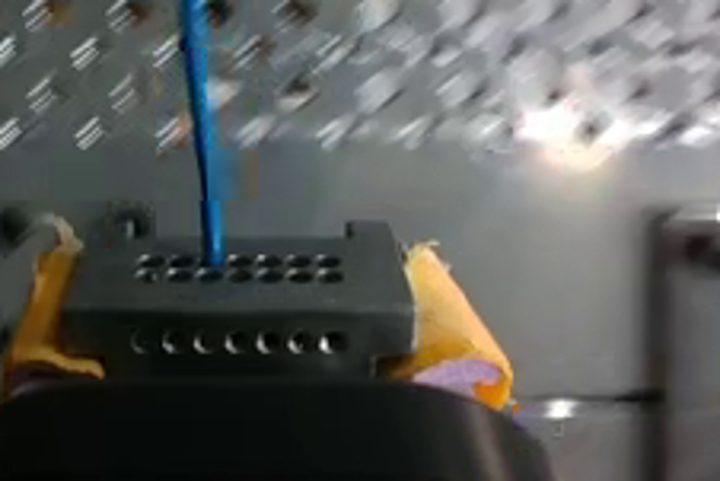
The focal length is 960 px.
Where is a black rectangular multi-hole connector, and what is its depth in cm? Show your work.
Location: (297, 310)
Edges: (68, 299), (409, 299)
Span in pixels = 409 − 68 = 341 px
Actual span ≈ 4.0 cm
Distance = focal length × actual span / span in pixels = 960 × 4.0 / 341 = 11.3 cm
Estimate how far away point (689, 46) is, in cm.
23.2
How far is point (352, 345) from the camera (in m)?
0.110
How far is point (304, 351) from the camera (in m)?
0.110
